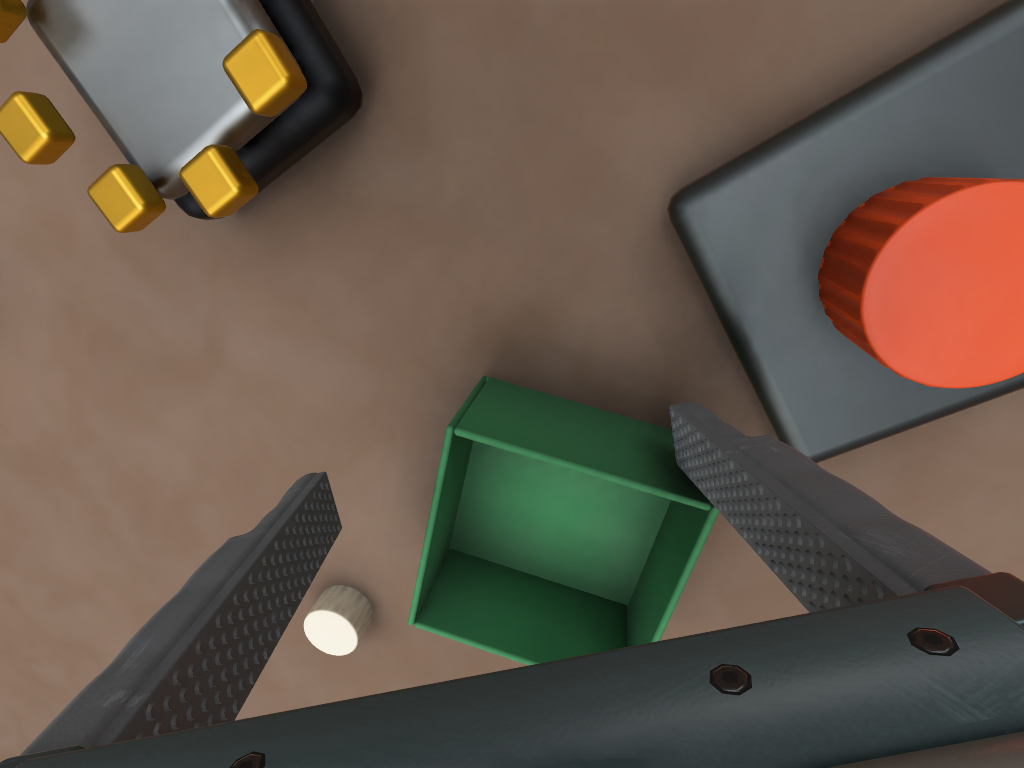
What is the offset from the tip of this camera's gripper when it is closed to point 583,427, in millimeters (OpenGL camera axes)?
(32, 14, -15)

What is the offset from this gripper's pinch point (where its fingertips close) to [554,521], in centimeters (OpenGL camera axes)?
(2.4, -3.5, -5.7)

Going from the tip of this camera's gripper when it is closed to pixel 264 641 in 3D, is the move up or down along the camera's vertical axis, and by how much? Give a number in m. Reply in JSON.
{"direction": "down", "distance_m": 0.034}

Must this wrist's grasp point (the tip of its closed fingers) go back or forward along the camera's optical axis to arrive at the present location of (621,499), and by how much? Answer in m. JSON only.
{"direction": "forward", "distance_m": 0.046}

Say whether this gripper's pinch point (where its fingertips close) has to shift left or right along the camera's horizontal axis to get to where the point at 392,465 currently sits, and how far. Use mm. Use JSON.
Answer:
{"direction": "left", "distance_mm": 57}

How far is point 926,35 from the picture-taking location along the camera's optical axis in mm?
175

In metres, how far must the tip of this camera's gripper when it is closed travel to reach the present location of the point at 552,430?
0.02

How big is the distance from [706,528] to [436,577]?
0.13m

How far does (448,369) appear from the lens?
0.25 meters

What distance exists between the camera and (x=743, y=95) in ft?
0.62

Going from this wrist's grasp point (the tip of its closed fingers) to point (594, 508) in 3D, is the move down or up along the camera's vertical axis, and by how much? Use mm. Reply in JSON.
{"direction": "down", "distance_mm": 27}

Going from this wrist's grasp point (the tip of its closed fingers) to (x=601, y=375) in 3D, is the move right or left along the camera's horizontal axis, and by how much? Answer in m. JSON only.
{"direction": "right", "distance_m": 0.042}

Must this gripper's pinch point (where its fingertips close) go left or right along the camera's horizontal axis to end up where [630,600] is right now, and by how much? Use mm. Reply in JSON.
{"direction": "right", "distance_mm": 62}

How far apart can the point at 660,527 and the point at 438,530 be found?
0.334ft

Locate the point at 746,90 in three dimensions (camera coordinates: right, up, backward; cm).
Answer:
(8.1, 10.1, -18.9)

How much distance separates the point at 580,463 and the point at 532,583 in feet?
0.35

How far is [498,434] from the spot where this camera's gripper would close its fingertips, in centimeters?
1.4

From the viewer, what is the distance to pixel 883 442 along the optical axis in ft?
0.73

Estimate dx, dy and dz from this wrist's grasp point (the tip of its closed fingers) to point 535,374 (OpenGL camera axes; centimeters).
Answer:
(1.4, 3.6, -3.6)

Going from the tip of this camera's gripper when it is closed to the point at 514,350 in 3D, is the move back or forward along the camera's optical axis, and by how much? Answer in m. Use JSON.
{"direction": "forward", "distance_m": 0.034}
